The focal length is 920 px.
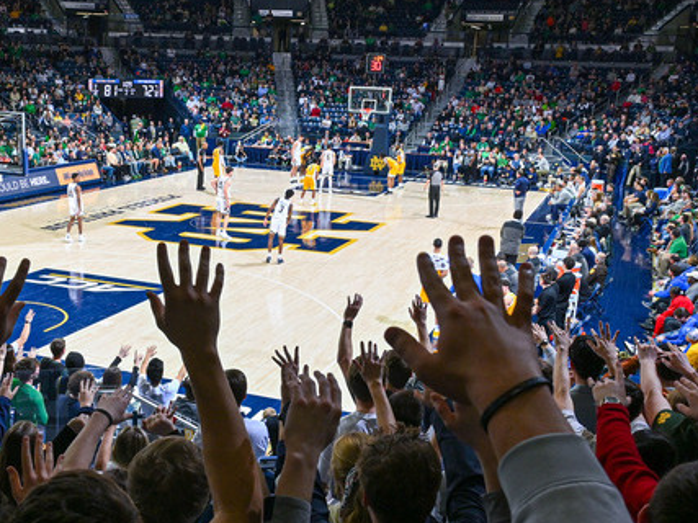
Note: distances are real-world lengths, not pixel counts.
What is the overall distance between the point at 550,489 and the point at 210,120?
36677 mm

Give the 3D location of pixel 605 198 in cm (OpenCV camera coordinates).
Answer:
(590, -150, 2289)

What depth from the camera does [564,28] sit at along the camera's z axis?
1651 inches

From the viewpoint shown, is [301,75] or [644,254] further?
[301,75]

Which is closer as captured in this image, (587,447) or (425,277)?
(587,447)

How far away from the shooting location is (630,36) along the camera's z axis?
4028 cm

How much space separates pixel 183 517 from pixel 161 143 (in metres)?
30.6

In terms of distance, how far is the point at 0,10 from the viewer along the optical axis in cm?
3794

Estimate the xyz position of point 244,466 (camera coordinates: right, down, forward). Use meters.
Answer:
(-0.23, 0.43, 1.94)

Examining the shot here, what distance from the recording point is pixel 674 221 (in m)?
18.5

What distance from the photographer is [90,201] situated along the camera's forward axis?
25049 mm

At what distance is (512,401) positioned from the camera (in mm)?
1389

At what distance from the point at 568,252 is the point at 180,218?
10.3 m

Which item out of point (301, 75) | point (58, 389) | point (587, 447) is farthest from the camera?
point (301, 75)

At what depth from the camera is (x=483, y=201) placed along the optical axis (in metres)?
28.6

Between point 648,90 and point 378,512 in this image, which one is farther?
point 648,90

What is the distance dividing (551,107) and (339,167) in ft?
31.8

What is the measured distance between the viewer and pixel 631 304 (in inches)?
621

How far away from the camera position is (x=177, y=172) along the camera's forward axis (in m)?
31.7

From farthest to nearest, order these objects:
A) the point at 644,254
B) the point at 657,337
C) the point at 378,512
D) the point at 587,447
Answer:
the point at 644,254 > the point at 657,337 > the point at 378,512 > the point at 587,447

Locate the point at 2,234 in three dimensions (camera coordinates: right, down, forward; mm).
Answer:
(-7803, -603, 19660)

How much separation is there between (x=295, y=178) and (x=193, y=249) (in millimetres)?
3919

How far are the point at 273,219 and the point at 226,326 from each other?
14.5 feet
